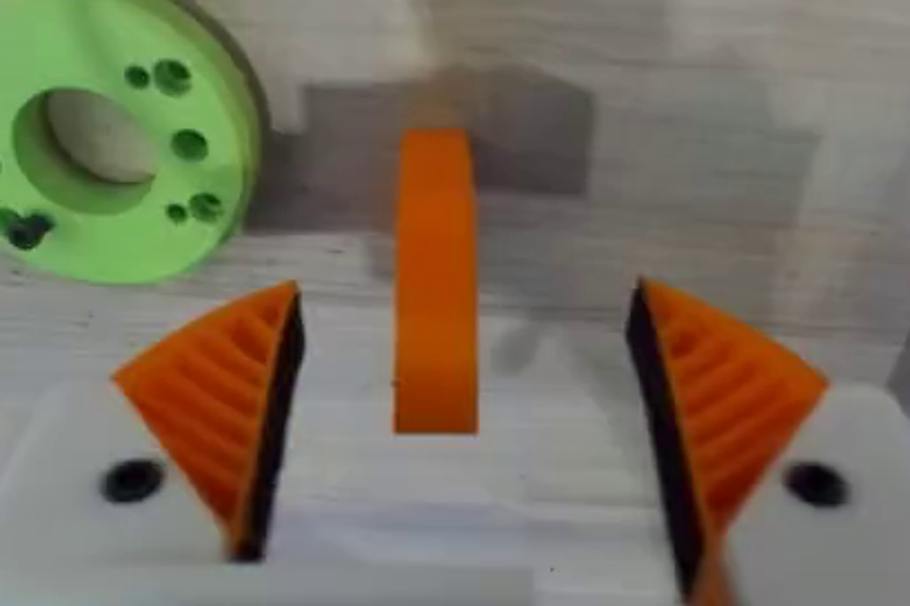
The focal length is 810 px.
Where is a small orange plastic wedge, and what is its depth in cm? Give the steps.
Position in the image: (436, 227)
Endpoints: (396, 283), (476, 283)
Apparent size = 476 - 396 = 80 px
True size: about 1.9 cm
Distance = focal length * true size / apparent size = 810 * 1.9 / 80 = 19.2 cm
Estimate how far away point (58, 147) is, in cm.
23.9
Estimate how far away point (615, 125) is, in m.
0.242
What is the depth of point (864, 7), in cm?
22.6
